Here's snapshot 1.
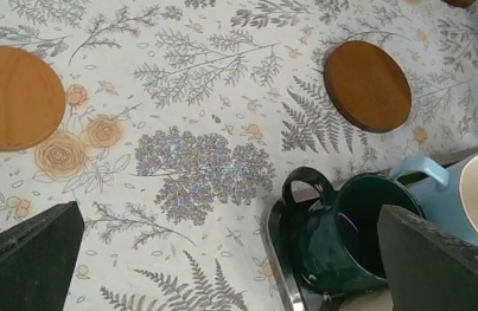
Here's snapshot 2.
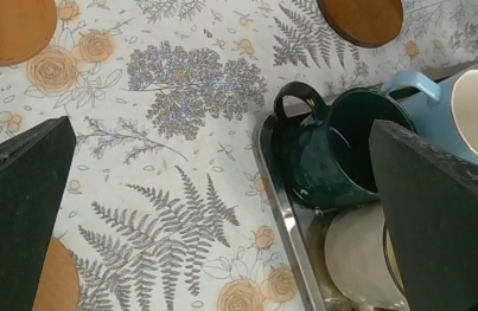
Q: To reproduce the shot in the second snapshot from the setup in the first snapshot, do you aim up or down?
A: down
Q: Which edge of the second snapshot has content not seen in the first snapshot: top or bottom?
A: bottom
